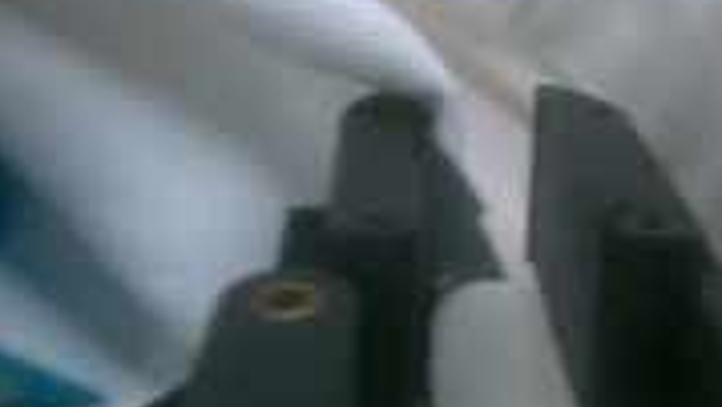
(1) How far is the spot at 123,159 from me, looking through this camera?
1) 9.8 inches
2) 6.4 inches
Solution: 2
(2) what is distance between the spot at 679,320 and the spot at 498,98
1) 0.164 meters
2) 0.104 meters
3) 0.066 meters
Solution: 2
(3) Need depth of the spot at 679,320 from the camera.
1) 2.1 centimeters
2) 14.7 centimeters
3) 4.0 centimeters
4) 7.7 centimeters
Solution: 4
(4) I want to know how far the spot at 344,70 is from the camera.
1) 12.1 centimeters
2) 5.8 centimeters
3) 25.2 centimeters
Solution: 1
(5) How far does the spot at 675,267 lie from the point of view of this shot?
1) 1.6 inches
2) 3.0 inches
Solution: 2
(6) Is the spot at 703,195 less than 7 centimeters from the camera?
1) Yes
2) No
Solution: 2
